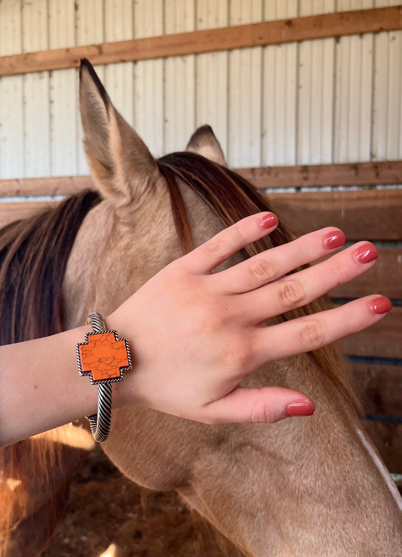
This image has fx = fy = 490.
(1) Am I right that the orange cross stone at column 103, row 356 is wider than 2.6 inches? (yes/no)
Solution: no
